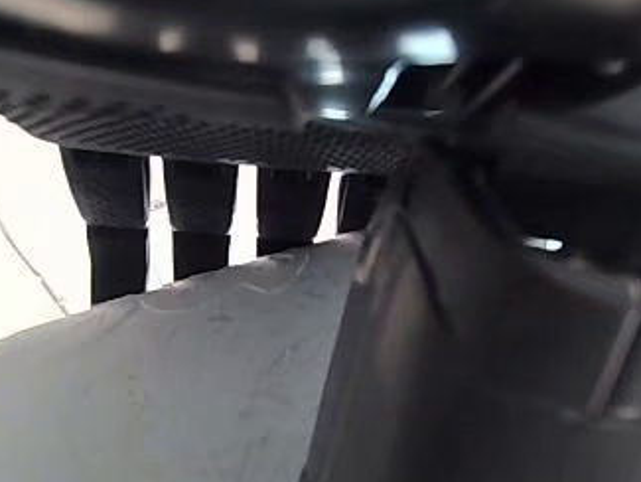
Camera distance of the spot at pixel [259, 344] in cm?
8.9
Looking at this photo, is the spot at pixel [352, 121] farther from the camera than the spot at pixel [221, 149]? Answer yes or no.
no
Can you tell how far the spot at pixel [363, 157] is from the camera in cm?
8.2
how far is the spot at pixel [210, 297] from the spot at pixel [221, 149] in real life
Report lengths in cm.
2.6
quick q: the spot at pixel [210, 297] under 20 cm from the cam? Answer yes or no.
yes
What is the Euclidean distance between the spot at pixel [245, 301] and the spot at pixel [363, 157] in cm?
3.0
